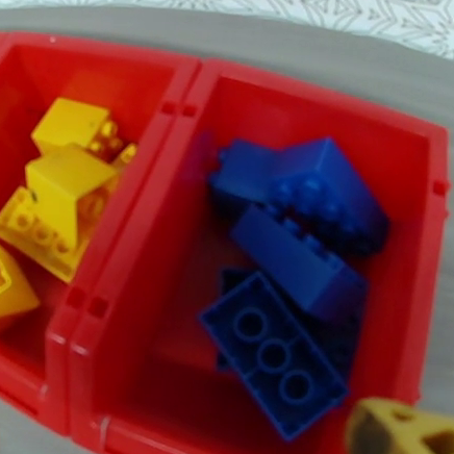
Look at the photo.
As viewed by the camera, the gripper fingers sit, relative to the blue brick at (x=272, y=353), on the left.
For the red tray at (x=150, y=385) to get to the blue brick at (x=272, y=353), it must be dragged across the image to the right.
